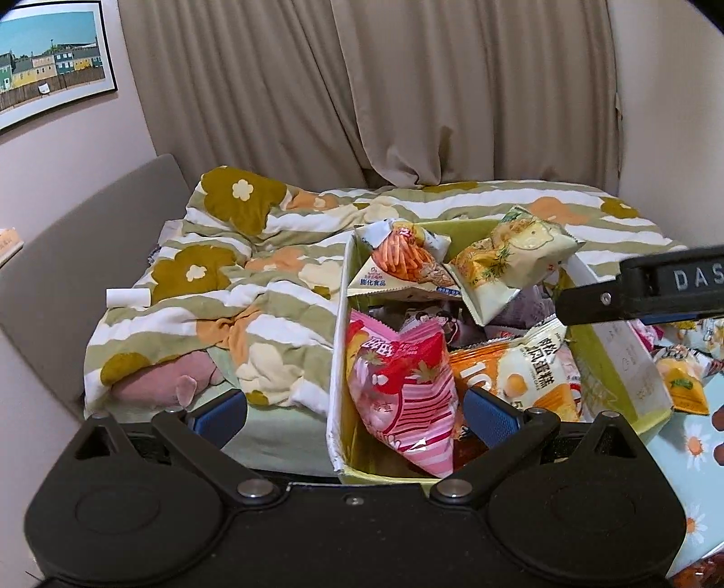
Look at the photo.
In terms of distance from the camera, does pixel x=258, y=410 exceed pixel x=261, y=283? Format: JSON
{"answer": false}
Please tell me whether pixel x=610, y=346 or pixel x=390, y=136 is farther from the camera. Format: JSON
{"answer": "pixel x=390, y=136"}
From the camera's point of view, is pixel x=159, y=317 more than 1000 millimeters away? Format: JSON
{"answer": false}
Is pixel x=83, y=239 located more distant from the camera compared to pixel x=438, y=125? Format: JSON
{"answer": false}
From pixel x=261, y=283, how far is pixel x=159, y=317? (in millimetres) Roughly is fine. Format: JSON
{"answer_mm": 270}
